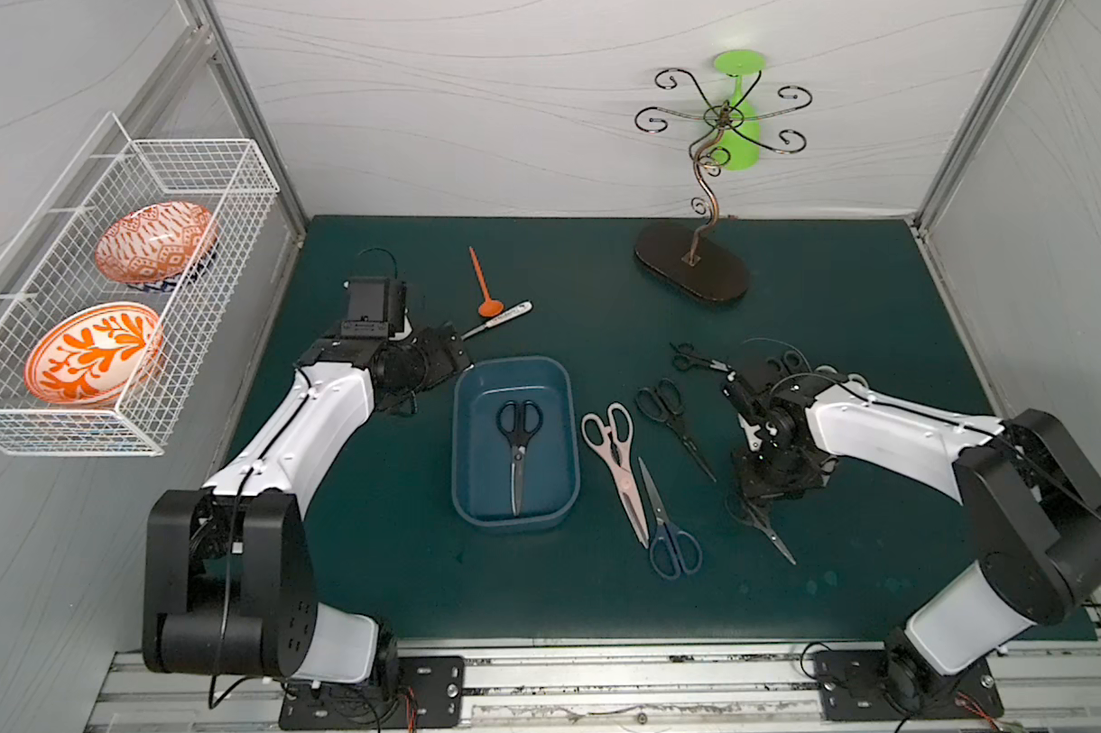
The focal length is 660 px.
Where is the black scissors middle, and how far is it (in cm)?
(661, 404), 98.6 cm
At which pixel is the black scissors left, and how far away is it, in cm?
(517, 423), 95.9 cm
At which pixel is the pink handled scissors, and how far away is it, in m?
(610, 433), 0.957 m
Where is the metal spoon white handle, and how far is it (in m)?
(518, 311), 1.096 m
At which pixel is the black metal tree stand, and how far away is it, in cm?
(702, 264), 115.1 cm
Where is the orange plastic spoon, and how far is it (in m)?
(492, 306), 1.111 m
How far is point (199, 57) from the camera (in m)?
0.903
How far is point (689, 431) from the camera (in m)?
0.967
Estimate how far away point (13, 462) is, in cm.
64.2
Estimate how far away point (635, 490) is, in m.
0.905
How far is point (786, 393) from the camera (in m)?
0.695
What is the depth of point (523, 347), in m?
1.085
